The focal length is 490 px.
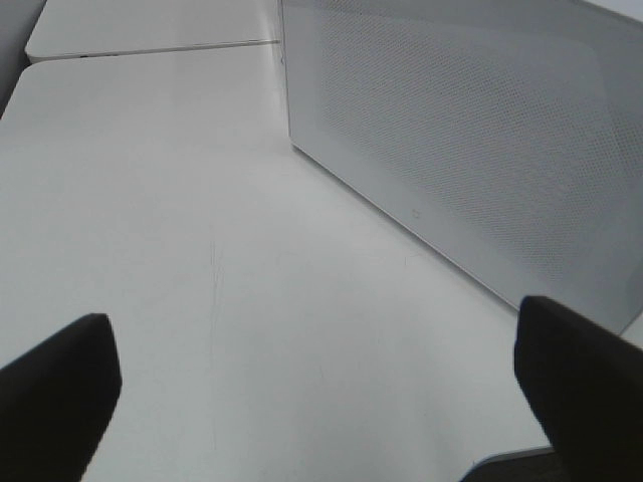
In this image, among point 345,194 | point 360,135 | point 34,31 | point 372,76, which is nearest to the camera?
point 372,76

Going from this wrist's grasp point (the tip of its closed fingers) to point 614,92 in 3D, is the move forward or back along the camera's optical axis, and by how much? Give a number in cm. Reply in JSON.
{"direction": "forward", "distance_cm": 12.5}

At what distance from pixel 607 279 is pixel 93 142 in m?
0.507

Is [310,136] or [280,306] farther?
[310,136]

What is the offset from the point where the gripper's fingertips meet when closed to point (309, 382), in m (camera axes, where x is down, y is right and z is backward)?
(0.086, -0.007, -0.239)

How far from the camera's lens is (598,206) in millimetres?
284

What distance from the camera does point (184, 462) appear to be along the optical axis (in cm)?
32.6

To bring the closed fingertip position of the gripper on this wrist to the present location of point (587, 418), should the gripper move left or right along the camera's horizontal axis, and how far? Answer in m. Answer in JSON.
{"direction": "right", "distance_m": 0.051}

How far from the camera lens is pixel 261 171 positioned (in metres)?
0.513

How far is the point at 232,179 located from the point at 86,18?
0.439m

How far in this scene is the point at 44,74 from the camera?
0.649m

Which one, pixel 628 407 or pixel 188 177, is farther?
pixel 188 177

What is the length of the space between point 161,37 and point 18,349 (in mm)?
477

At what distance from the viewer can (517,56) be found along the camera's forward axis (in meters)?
0.277

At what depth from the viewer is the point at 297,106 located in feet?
1.603

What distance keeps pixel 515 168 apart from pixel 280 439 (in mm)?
235

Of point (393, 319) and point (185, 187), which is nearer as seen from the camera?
point (393, 319)

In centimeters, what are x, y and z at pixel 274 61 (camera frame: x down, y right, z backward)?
(-20.6, -5.9, -65.2)

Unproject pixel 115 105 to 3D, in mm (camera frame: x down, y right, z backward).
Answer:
(-135, -245, -598)

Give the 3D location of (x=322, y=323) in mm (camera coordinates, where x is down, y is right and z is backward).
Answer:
(83, 2, -391)

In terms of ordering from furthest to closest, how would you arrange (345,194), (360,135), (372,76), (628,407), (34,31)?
(34,31) → (345,194) → (360,135) → (372,76) → (628,407)

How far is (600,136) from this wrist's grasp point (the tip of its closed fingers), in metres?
0.217

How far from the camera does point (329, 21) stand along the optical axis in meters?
0.391

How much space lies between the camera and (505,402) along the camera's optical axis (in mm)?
346

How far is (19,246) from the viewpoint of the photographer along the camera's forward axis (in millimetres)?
456

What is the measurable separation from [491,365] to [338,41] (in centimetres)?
27.3

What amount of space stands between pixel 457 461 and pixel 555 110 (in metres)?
0.224
